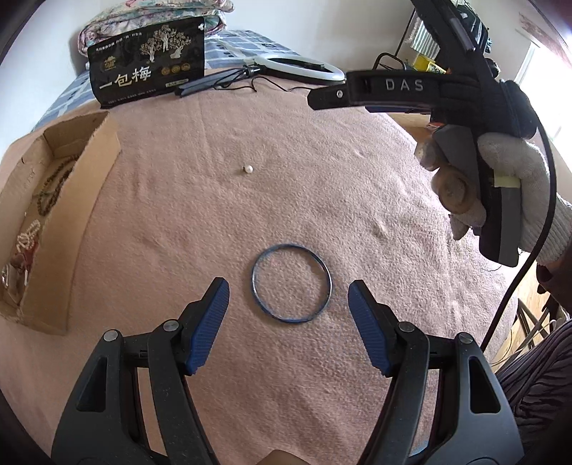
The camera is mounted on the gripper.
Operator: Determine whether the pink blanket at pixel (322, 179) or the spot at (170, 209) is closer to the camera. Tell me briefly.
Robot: Closer: the spot at (170, 209)
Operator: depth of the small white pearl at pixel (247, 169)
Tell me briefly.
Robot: 24.0 cm, roughly.
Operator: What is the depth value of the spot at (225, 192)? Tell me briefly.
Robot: Roughly 21.9 cm.
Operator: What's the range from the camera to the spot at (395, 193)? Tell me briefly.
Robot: Somewhere near 27.3 cm.
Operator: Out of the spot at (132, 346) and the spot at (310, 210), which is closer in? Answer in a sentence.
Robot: The spot at (132, 346) is closer to the camera.
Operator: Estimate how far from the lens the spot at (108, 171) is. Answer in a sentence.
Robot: The depth is 20.1 cm.
